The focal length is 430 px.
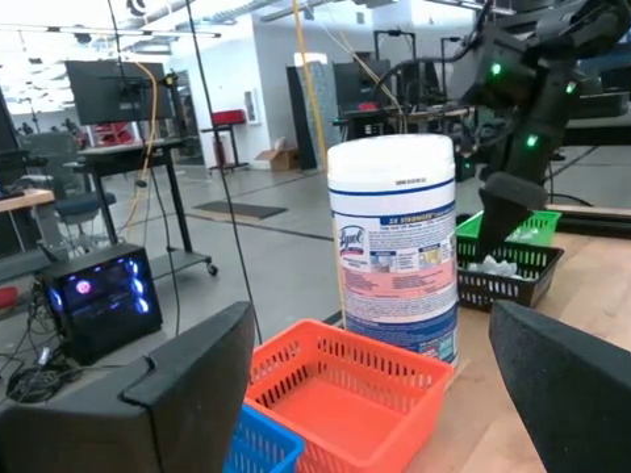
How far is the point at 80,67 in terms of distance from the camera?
7.353ft

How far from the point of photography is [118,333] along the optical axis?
231.8 cm

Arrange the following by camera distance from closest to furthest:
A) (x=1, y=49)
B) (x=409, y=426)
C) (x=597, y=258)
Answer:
(x=409, y=426) < (x=597, y=258) < (x=1, y=49)

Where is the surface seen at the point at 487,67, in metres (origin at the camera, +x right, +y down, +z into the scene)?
(0.165, -0.162, 0.402)

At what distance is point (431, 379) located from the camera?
310mm

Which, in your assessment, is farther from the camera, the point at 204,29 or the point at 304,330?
the point at 204,29

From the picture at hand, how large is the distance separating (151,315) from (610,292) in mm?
2374

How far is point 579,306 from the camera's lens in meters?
0.46

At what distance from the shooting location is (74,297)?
2.16 metres

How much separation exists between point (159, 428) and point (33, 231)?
3100 millimetres

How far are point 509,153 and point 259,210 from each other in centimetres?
422.7

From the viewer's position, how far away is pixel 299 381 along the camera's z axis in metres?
0.39

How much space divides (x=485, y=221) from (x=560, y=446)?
1.363 ft

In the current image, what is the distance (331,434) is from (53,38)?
18.774 feet

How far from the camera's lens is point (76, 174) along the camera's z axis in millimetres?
3191

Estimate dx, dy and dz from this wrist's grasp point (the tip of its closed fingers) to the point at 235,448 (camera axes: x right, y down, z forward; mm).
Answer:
(-70, 129, 190)

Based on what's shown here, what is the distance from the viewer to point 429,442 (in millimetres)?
310

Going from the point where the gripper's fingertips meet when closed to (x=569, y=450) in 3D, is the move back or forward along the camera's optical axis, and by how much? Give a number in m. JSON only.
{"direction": "back", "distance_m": 0.035}

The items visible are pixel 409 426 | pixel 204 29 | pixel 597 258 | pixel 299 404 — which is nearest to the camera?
pixel 409 426

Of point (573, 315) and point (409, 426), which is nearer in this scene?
point (409, 426)

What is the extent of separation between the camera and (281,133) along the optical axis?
6402mm

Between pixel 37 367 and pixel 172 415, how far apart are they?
2.50 metres

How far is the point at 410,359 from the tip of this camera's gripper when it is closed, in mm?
231

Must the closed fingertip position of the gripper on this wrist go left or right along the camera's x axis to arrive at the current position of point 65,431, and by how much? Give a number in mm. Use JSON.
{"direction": "left", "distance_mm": 40}

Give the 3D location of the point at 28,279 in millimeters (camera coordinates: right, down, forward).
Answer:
(-1625, 242, 2447)

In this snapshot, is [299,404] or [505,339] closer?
[505,339]

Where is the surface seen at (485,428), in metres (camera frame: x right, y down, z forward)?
(0.129, 0.146, 0.314)
